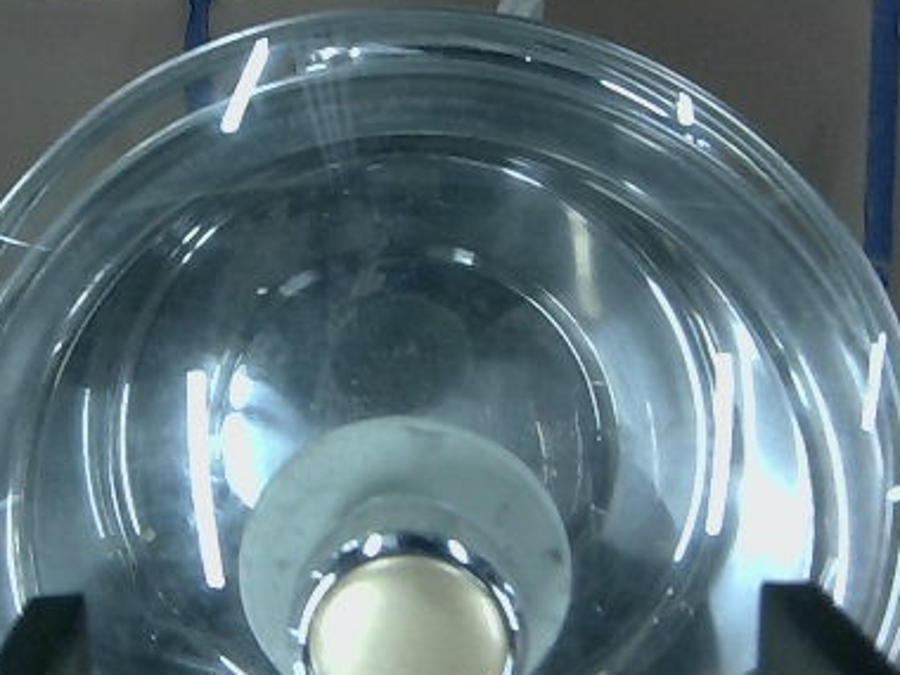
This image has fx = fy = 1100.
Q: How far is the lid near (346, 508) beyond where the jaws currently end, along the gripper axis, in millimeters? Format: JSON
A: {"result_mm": 56}
